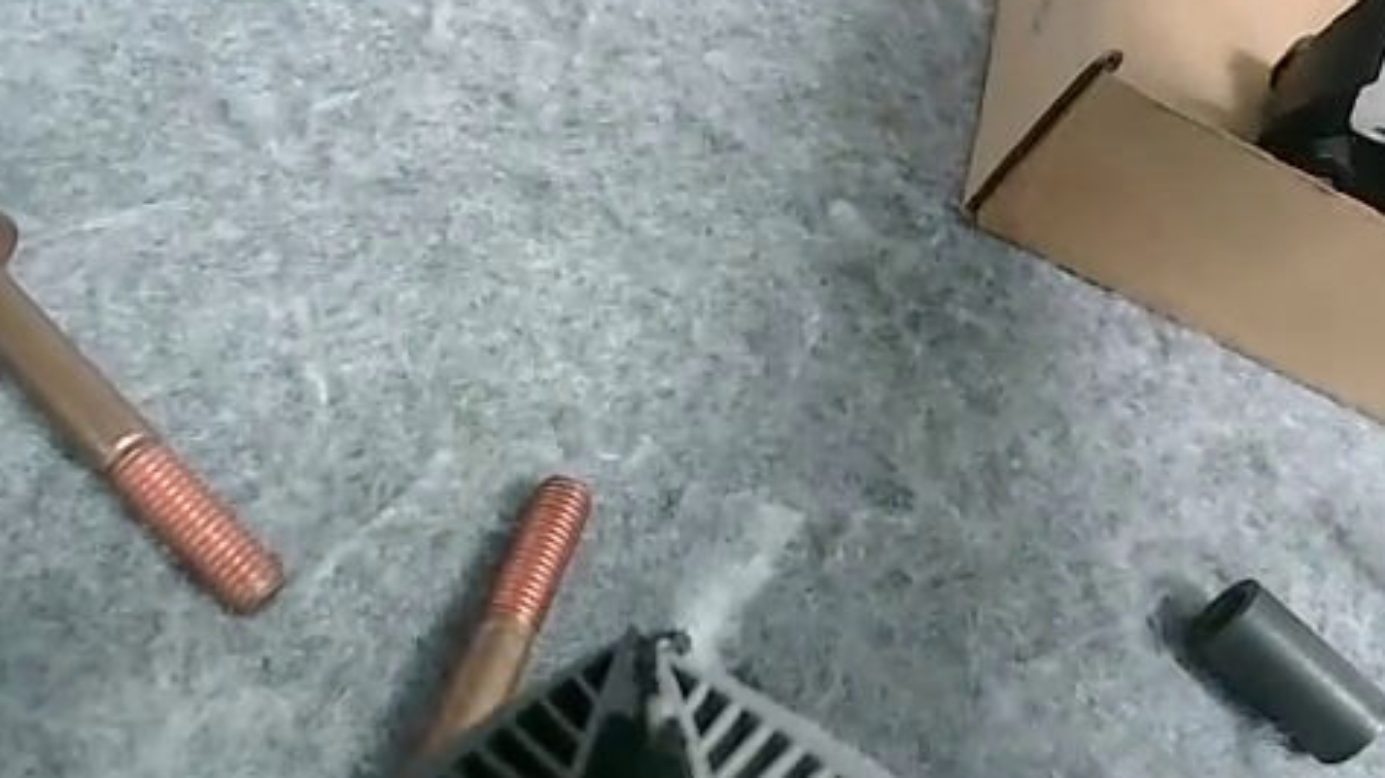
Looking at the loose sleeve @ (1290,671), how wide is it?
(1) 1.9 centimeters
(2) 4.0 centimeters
1
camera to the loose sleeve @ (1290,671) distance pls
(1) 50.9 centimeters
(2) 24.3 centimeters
2
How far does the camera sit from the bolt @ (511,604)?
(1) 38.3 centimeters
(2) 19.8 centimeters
2
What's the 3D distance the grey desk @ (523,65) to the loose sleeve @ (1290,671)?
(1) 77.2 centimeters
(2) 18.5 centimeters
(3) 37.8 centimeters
2
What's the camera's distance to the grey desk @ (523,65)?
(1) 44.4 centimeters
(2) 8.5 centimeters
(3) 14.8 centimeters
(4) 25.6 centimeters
4
